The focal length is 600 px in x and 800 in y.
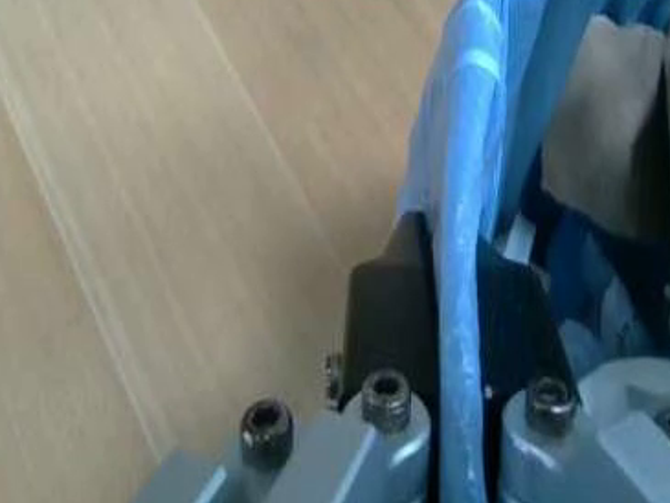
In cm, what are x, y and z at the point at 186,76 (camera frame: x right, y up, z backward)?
(-10.6, 9.6, -44.3)

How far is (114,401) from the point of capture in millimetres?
376

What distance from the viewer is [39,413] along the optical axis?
1.233 ft

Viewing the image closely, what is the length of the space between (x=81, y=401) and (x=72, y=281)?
6.0 centimetres

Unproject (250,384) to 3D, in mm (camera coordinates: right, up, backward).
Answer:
(-50, -62, -374)

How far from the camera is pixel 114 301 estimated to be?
395 mm

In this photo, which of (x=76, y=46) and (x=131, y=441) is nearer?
(x=131, y=441)

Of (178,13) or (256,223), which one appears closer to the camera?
(256,223)

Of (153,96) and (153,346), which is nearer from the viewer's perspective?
(153,346)

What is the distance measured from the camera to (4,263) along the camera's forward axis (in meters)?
0.41

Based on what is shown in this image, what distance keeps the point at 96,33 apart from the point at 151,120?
2.92 inches

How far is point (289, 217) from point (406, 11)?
154 millimetres

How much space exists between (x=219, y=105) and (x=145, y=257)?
9.7cm

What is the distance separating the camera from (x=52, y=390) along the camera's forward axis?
14.96 inches

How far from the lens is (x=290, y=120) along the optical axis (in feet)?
1.41

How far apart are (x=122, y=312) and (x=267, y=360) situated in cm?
9.7

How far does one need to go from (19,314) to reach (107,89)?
5.20 inches

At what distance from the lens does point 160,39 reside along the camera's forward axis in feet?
1.49

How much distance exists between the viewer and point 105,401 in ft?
1.23

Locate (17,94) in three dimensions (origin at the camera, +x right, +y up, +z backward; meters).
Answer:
(-0.225, 0.084, -0.445)

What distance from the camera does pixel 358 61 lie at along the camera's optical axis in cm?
44.1
